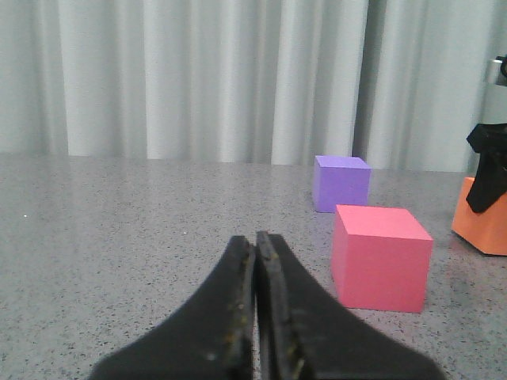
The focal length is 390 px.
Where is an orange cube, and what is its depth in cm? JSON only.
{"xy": [482, 226], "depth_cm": 39.2}
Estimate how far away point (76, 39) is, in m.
0.675
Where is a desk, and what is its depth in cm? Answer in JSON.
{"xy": [120, 238], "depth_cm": 39.9}
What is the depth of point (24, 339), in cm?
25.2
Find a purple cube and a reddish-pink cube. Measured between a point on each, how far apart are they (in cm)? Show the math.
Purple cube: pixel (341, 182), depth ≈ 47.8 cm
Reddish-pink cube: pixel (380, 258), depth ≈ 28.5 cm
Gap across the image ≈ 5.2 cm
Depth gap = 47.8 - 28.5 = 19.3 cm
Distance = √(gap across the image² + depth gap²) = √(5.2² + 19.3²) = 20.0 cm
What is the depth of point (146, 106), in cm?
70.1
